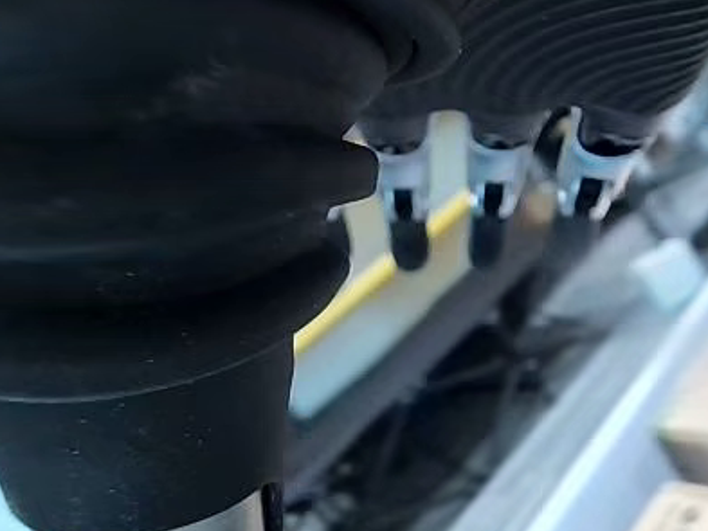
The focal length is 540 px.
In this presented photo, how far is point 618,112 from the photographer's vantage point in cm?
11.7

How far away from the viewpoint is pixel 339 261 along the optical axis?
3.20 inches

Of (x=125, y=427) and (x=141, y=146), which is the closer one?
(x=141, y=146)

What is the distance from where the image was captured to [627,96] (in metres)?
0.11

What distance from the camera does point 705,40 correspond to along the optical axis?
0.306 ft

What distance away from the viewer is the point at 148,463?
86 mm

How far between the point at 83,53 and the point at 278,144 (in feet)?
0.06

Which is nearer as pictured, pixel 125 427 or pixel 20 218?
pixel 20 218

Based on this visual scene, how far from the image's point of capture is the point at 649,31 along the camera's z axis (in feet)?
0.29

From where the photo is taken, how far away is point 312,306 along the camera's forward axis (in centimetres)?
7.4

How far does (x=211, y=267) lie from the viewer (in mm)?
64

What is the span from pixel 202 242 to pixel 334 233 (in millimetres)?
30

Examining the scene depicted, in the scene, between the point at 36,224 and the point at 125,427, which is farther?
the point at 125,427

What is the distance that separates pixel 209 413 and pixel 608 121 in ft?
0.34

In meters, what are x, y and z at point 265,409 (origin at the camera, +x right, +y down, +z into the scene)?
(-0.015, 0.024, 0.091)

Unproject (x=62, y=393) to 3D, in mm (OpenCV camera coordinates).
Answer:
(-32, 14, 62)

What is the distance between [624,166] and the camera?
5.80 inches

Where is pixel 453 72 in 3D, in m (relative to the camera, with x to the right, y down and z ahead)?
(0.019, -0.036, 0.103)

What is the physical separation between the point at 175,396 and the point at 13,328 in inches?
1.01

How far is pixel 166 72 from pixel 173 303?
0.081 ft

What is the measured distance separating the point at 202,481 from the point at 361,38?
7.1cm
